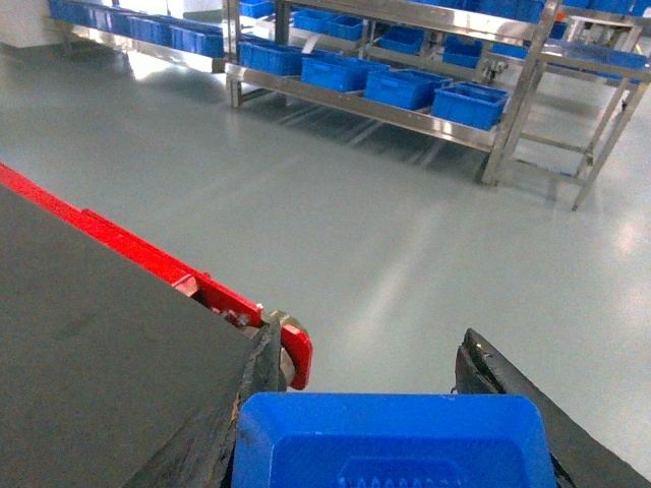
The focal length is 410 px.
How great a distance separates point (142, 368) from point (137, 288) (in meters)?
0.116

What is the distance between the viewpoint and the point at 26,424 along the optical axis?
338 millimetres

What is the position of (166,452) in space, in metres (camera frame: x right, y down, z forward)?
(-0.026, 0.030, 0.062)

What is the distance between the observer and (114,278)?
0.485 meters

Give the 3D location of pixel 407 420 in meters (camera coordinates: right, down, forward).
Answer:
(0.011, 0.025, 0.061)

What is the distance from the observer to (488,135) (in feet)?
7.736

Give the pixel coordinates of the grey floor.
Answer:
[336, 224]

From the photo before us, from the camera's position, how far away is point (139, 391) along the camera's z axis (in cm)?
37.4

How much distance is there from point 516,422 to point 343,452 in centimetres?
3.0

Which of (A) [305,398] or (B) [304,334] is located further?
(B) [304,334]

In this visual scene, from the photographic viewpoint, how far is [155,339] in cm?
42.3

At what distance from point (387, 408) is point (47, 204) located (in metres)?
0.689

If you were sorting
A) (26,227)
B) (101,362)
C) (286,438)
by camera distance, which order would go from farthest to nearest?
1. (26,227)
2. (101,362)
3. (286,438)

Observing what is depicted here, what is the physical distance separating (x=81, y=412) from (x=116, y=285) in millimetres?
164

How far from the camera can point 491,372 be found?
7.8cm

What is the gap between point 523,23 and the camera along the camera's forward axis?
79.33 inches

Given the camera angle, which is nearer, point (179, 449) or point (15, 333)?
point (179, 449)

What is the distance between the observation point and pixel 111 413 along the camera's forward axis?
1.165 ft
